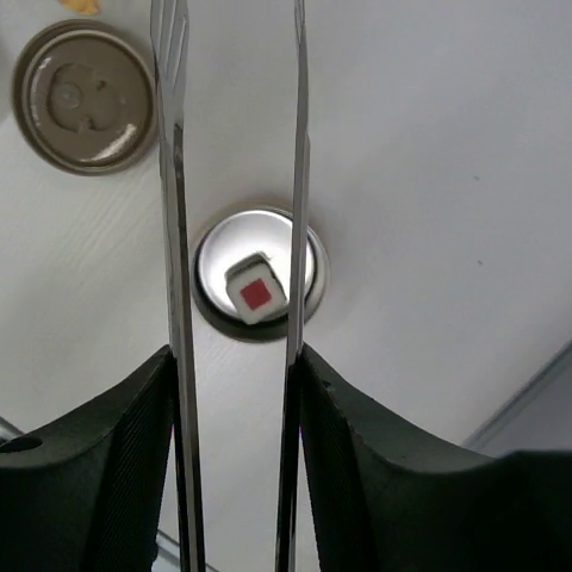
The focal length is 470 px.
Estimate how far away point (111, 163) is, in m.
0.381
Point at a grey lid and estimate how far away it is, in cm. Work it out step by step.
Position in the image: (84, 95)
Opposite edges: (13, 100), (151, 93)
Apparent size = √((151 - 13)² + (100 - 93)²) = 138 px
Actual size ≈ 10.9 cm
Depth = focal length · actual size / apparent size = 470 · 10.9 / 138 = 37.1 cm
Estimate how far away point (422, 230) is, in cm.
40.8
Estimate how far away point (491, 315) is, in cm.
42.8
